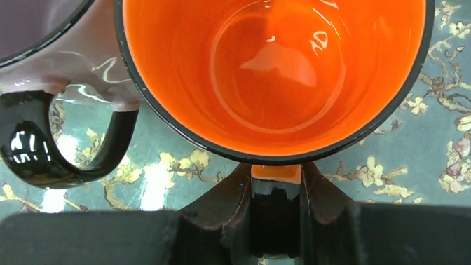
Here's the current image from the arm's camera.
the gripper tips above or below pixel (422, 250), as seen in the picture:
above
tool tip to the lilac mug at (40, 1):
139 millimeters
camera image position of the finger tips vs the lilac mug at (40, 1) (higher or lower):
lower
